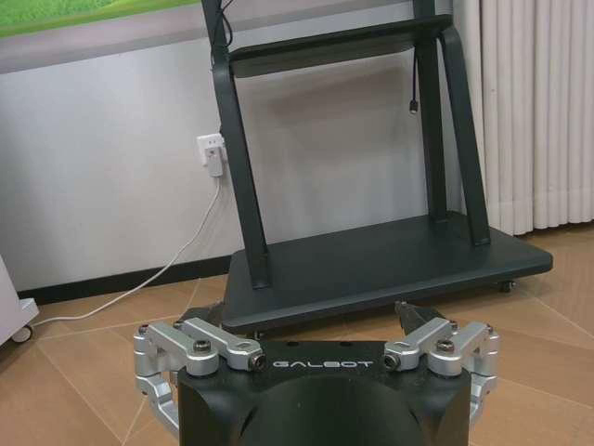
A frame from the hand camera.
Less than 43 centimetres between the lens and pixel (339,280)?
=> no
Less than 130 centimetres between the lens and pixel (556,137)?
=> yes
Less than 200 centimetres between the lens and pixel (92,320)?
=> yes
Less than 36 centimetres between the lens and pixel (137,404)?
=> no
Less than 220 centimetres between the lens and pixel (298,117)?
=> yes
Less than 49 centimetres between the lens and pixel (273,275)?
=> no
